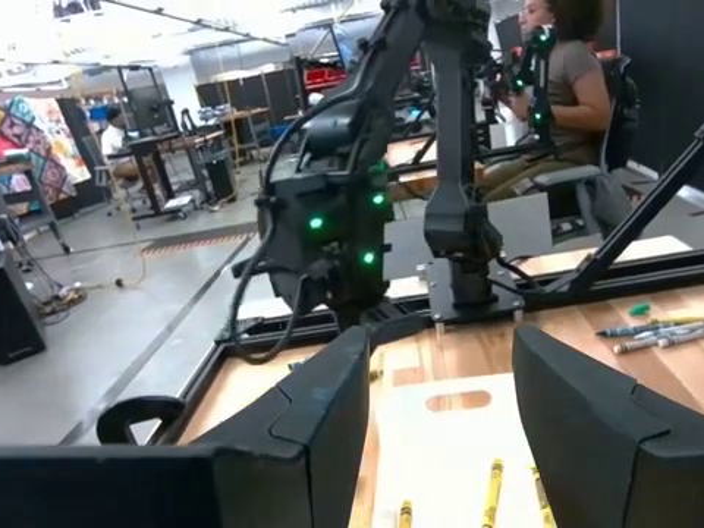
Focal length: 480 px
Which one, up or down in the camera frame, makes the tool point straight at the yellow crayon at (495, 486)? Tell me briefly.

It has to go down to point at the yellow crayon at (495, 486).

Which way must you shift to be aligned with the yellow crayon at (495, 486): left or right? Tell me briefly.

I'm going with right.

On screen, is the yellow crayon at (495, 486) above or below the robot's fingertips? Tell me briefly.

In the photo, the yellow crayon at (495, 486) is below the robot's fingertips.

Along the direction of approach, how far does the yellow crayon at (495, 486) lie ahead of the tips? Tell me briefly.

0.216 m.

